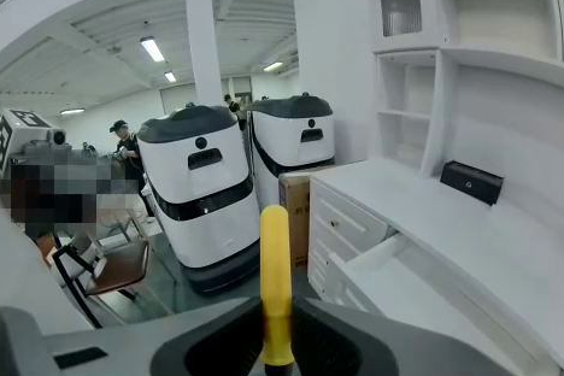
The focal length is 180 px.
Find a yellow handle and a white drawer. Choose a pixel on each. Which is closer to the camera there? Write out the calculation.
Yellow handle: pixel (274, 219), depth ≈ 11.7 cm
White drawer: pixel (357, 227), depth ≈ 54.7 cm
Compare the depths: 11.7 < 54.7
Closer: yellow handle
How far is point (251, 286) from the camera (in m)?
1.10
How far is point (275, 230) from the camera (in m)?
0.12
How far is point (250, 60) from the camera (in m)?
3.78
